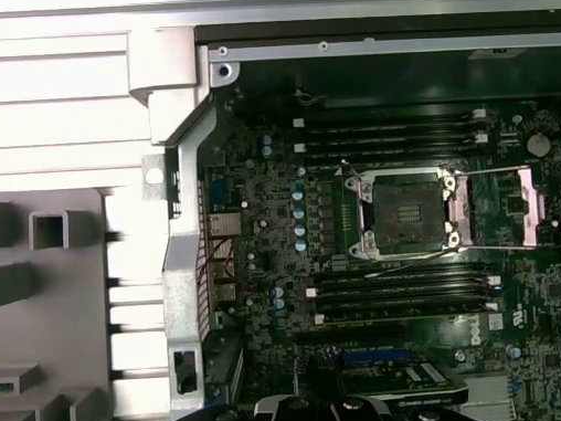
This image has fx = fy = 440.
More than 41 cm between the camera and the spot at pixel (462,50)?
No.

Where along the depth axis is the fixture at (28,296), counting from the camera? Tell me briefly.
Looks like 37.4 cm.

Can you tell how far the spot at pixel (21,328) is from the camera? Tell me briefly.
Around 37.5 cm.

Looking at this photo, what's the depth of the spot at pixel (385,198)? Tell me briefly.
Close to 36.0 cm.

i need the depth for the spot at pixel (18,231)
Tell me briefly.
The spot at pixel (18,231) sits about 37.7 cm away.

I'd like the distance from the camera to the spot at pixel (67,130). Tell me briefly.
38.4 cm, roughly.

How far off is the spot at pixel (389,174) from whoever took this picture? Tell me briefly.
It's about 36.1 cm away.

